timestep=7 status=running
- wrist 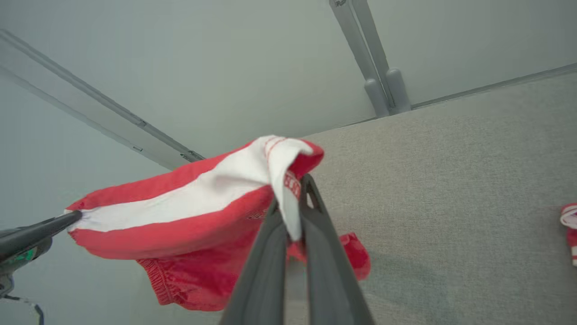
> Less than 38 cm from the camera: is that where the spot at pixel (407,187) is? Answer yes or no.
yes
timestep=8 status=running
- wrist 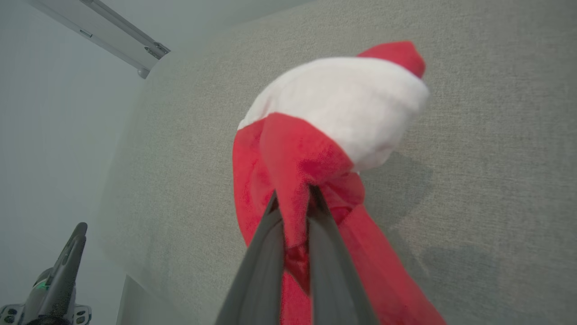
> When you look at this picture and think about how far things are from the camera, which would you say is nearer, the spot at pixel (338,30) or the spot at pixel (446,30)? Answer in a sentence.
Of the spot at pixel (338,30) and the spot at pixel (446,30), the lower depth value goes to the spot at pixel (446,30).
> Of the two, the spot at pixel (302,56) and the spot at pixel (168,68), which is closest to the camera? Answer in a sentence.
When the spot at pixel (302,56) and the spot at pixel (168,68) are compared by distance to the camera, the closer is the spot at pixel (302,56).
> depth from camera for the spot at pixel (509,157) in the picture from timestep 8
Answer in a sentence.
The spot at pixel (509,157) in the picture from timestep 8 is at a depth of 15.2 cm.
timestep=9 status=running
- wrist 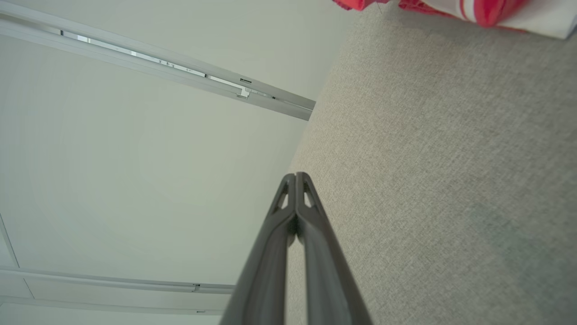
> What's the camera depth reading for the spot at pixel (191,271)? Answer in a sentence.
The camera sees the spot at pixel (191,271) at a depth of 92.6 cm.
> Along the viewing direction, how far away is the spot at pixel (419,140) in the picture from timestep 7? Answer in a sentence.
The spot at pixel (419,140) in the picture from timestep 7 is at a depth of 32.7 cm.
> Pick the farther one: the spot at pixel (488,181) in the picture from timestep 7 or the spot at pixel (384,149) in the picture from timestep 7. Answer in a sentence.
Of the spot at pixel (488,181) in the picture from timestep 7 and the spot at pixel (384,149) in the picture from timestep 7, the one farther from the camera is the spot at pixel (384,149) in the picture from timestep 7.
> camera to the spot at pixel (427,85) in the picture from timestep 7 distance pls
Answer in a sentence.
From the lens, the spot at pixel (427,85) in the picture from timestep 7 is about 53.6 cm away.
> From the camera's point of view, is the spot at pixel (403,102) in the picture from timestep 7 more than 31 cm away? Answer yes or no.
yes
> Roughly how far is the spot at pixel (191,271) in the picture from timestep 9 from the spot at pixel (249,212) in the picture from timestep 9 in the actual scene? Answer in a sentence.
Between the spot at pixel (191,271) in the picture from timestep 9 and the spot at pixel (249,212) in the picture from timestep 9, the distance is 37.4 cm.
